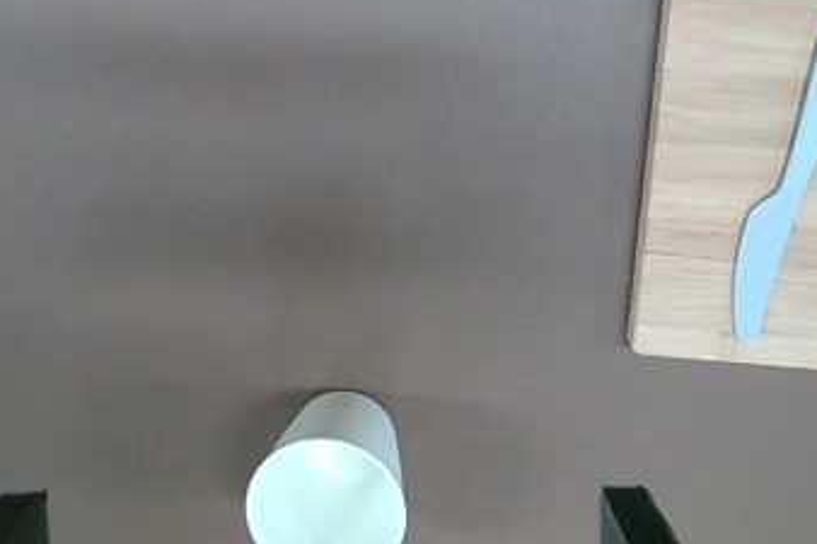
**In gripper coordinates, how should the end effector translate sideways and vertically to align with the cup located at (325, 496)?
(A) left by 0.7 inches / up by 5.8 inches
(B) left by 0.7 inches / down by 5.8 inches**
B

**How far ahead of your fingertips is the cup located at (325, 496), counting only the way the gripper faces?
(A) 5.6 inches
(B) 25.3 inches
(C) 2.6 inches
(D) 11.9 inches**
D

